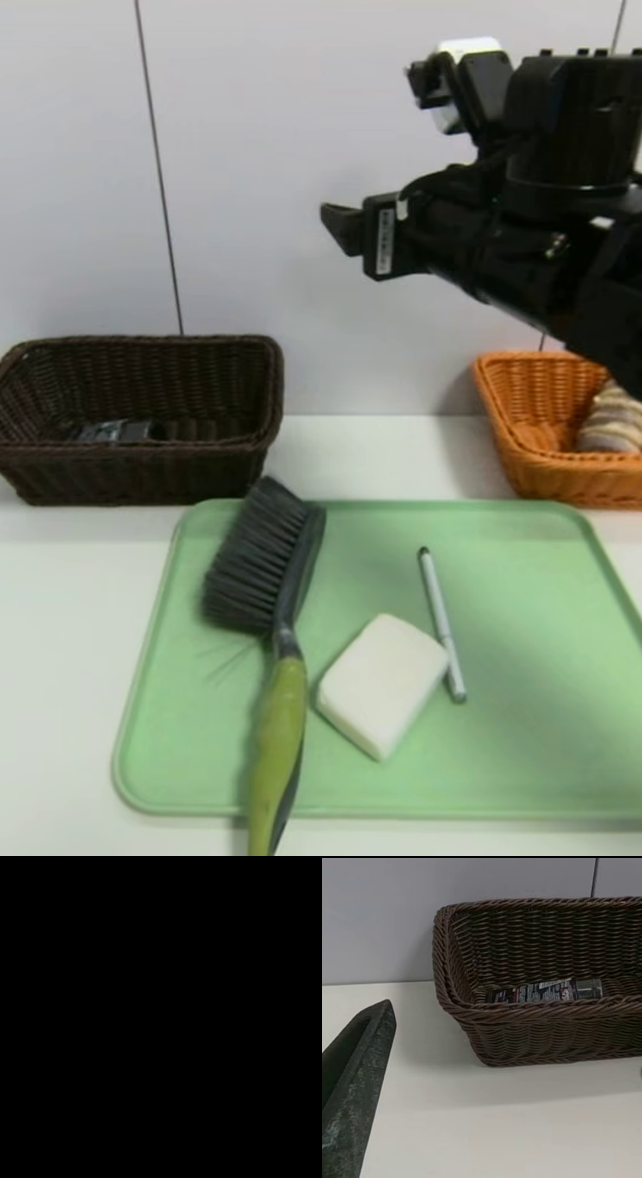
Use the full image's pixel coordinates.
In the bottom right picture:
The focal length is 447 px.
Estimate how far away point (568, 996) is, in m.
0.527
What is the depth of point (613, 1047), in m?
0.446
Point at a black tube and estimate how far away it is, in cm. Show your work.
Pixel: (545, 989)
Opposite edges: (488, 993), (602, 988)
Size in pixels = √((602 − 488)² + (993 − 988)²) = 114 px
Real size ≈ 13.9 cm
Distance = focal length × real size / size in pixels = 447 × 13.9 / 114 = 54.5 cm
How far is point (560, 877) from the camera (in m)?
0.501
